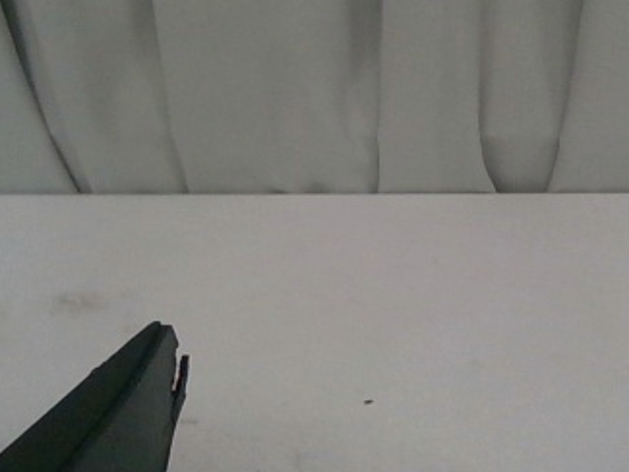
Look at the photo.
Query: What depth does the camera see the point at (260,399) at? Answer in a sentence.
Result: It's roughly 44.0cm from the lens.
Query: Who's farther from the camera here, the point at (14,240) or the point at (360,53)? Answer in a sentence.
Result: The point at (14,240) is farther.
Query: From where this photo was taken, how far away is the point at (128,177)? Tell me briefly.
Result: Approximately 59.5cm.
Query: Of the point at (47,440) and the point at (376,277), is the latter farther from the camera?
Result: Yes
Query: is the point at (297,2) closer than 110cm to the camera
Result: Yes
